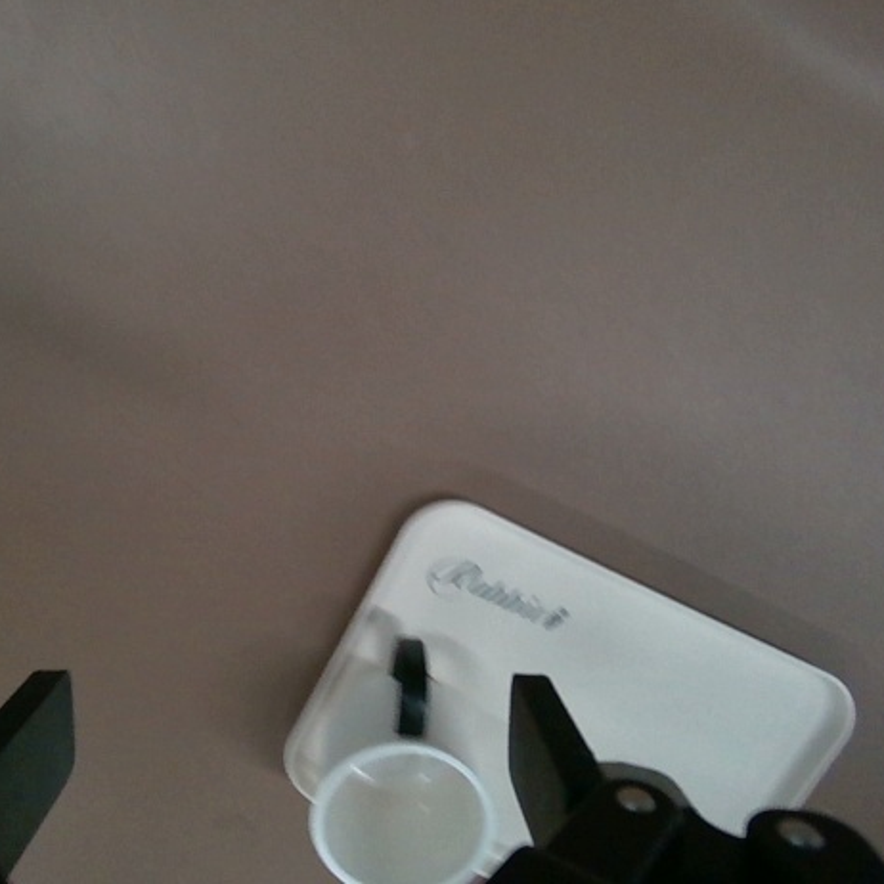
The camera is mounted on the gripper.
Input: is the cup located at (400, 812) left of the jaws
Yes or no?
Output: no
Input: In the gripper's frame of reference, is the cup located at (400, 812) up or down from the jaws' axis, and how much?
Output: 7.1 inches down
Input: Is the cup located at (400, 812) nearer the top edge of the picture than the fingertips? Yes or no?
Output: no
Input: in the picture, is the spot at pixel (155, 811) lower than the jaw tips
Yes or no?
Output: yes
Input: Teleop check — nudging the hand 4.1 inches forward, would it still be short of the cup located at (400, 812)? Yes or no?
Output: yes
